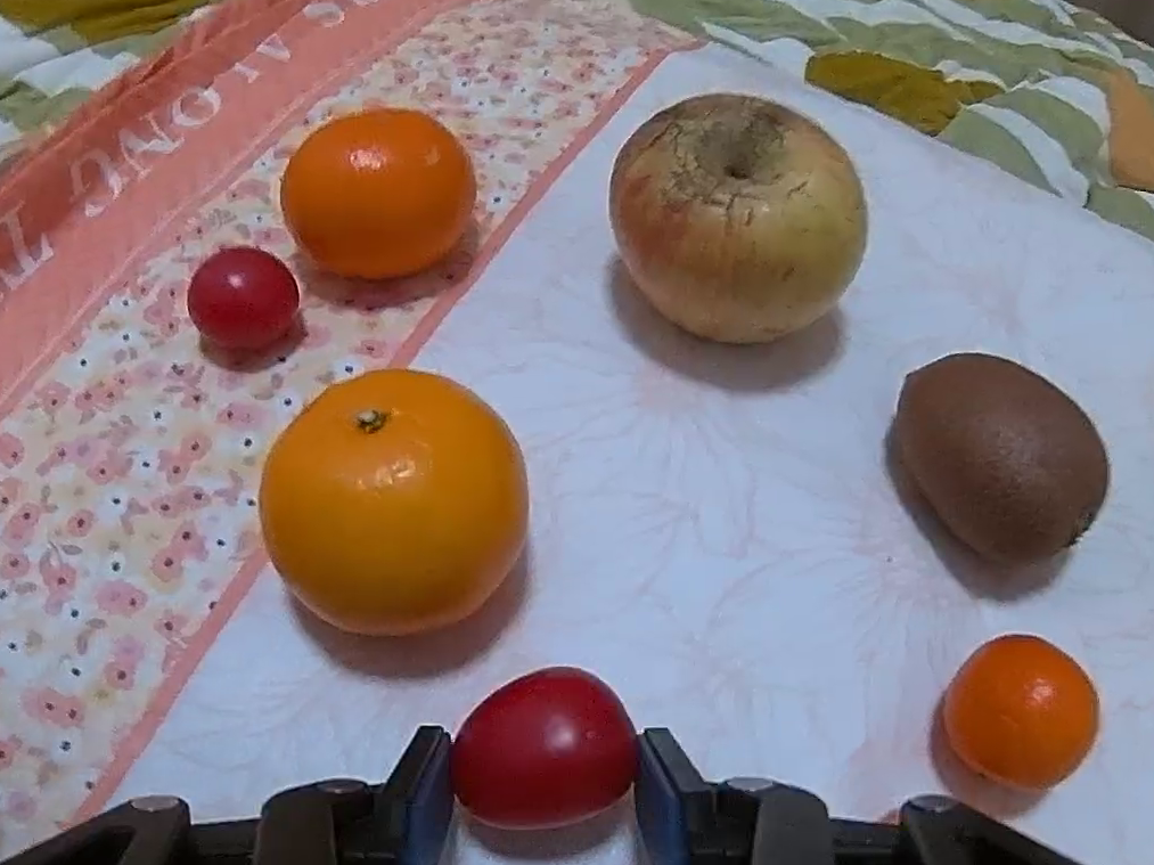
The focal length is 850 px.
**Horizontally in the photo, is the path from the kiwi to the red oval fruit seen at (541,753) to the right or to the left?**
left

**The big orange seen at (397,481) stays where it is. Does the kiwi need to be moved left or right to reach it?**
left

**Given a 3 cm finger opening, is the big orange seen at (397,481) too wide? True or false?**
true

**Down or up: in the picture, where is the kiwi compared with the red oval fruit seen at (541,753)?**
up

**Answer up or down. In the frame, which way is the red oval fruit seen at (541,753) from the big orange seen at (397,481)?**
down

